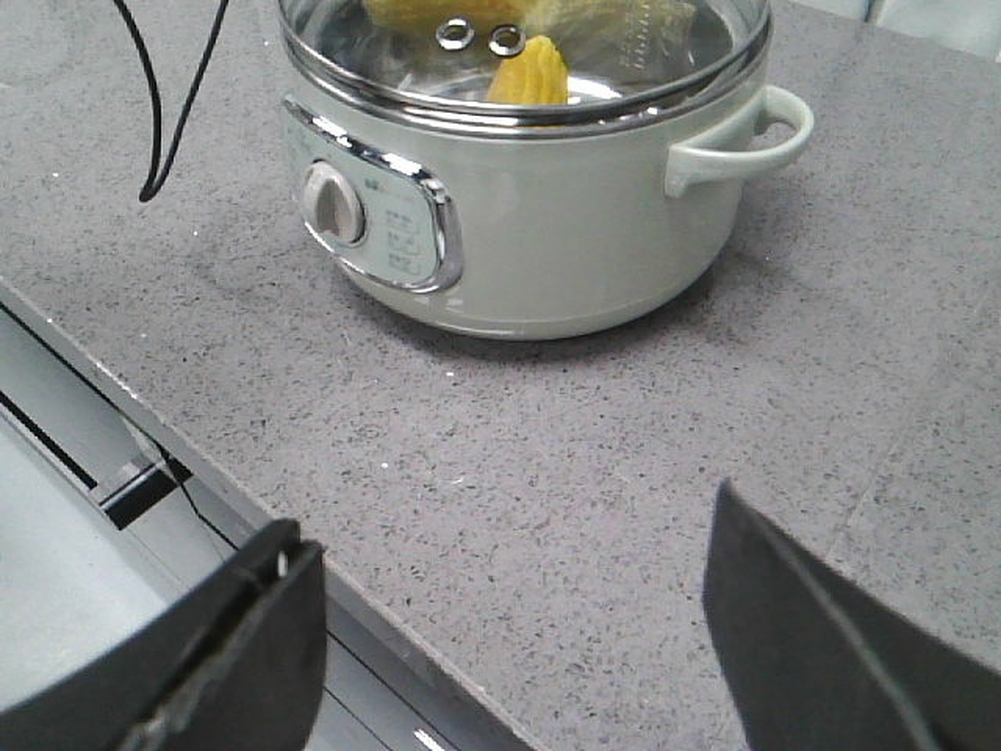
The knob near (332, 204) width (mm)? Leave out the unit. -> 37
